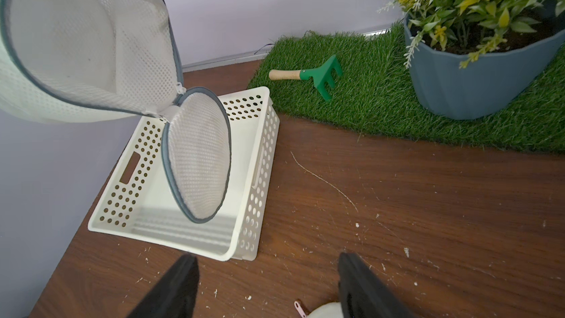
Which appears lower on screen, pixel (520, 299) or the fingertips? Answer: Pixel (520, 299).
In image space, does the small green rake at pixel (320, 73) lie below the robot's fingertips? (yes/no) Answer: No.
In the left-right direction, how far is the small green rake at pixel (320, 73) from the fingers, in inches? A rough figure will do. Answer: right: 4
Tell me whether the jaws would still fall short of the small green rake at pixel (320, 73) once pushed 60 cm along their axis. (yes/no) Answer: No.
